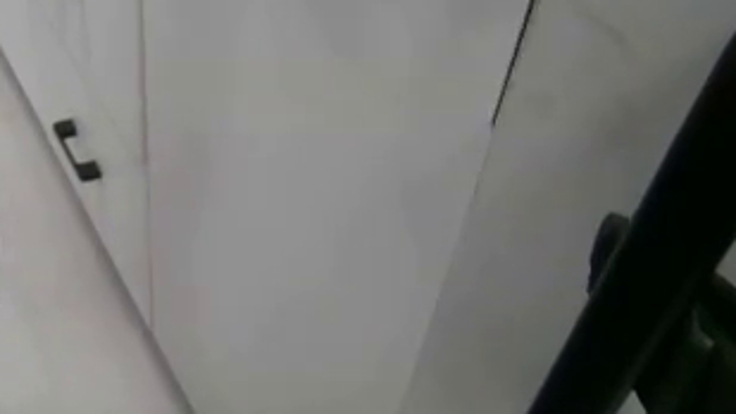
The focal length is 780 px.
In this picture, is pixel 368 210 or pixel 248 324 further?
pixel 248 324

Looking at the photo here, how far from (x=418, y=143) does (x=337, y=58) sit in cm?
6.1

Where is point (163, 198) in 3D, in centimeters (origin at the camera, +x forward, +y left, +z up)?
(59.4, 16.2, 0.6)

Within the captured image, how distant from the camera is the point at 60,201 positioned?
988 mm

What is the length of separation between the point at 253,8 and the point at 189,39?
10.0cm

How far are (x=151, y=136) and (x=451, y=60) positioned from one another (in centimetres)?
37.4

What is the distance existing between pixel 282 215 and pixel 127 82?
0.833 ft

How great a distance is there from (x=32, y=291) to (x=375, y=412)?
2.132 ft

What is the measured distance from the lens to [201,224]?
0.530 meters

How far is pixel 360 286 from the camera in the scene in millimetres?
356

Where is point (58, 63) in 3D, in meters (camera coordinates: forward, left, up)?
(0.789, 0.327, 0.152)

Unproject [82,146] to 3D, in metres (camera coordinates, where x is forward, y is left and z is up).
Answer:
(0.802, 0.307, 0.065)

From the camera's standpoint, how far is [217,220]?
0.499 meters

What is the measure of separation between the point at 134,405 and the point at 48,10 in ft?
1.384

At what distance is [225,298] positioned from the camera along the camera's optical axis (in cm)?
52.7

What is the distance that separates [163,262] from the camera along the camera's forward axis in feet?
2.113

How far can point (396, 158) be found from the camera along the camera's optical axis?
0.308 m

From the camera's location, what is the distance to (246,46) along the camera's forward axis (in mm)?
400

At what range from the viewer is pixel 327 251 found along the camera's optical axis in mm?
378
